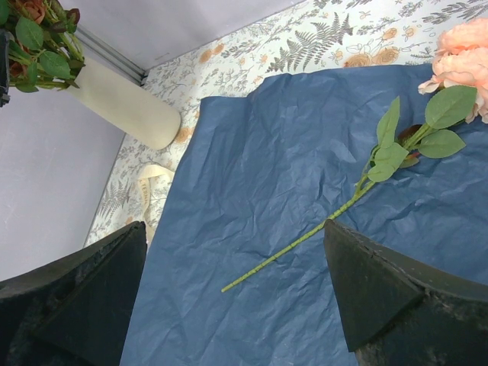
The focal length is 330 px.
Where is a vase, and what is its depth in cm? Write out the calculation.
Pixel: (129, 107)
Endpoints: (78, 76), (175, 135)
Apparent size = √((175 − 78)² + (135 − 76)²) = 114 px
Real size ≈ 20.5 cm
Depth = focal length × real size / apparent size = 330 × 20.5 / 114 = 59.3 cm
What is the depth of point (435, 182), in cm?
33.7
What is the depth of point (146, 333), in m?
0.509
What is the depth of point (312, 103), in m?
0.435
